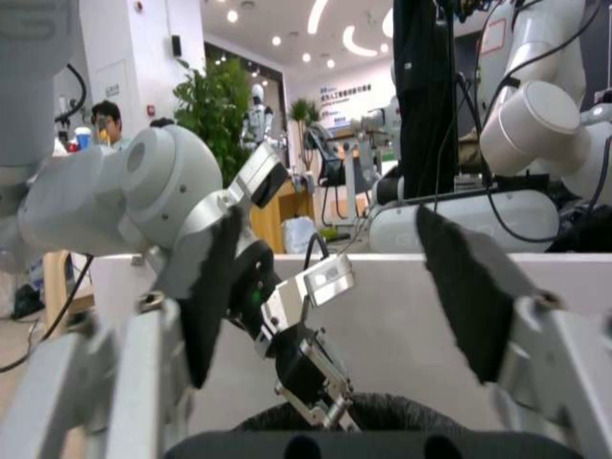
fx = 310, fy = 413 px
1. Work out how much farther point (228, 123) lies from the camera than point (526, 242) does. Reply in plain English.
Looks like 10.4ft.
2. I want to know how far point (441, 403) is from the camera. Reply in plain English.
It's 1.5ft away.
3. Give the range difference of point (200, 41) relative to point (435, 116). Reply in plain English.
My estimate is 9.2ft.
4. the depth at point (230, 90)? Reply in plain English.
Looks like 13.6ft.
